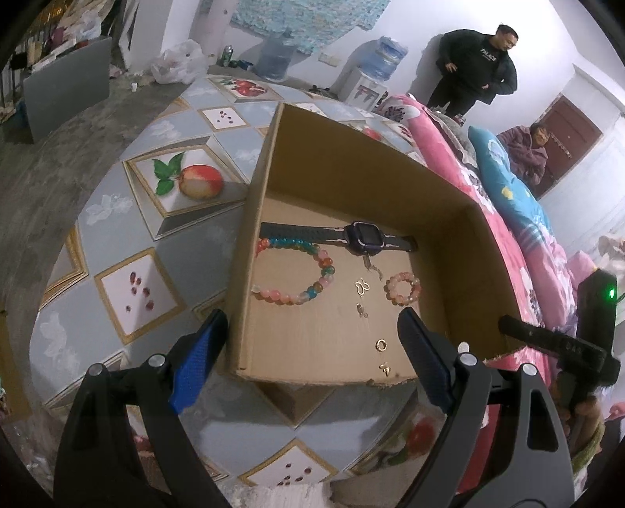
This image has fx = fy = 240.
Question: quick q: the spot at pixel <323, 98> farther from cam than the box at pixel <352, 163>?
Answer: Yes.

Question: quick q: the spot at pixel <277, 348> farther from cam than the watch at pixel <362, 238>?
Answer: No.

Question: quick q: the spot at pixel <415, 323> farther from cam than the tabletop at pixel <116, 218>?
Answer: No.

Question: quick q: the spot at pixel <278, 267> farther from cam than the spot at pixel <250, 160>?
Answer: No.

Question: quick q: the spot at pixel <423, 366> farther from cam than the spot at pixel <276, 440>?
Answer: No.

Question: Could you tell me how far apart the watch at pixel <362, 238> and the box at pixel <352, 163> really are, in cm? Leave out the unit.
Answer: 8.6

